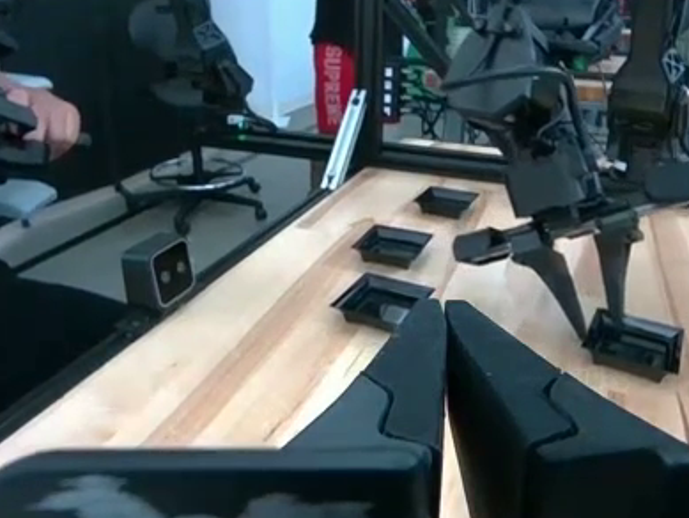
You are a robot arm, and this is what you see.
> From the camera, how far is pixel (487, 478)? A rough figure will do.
~7 centimeters
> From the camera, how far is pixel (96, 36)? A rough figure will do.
~312 centimeters
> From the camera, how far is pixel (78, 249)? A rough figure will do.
~295 centimeters
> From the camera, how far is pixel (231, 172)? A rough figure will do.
~384 centimeters
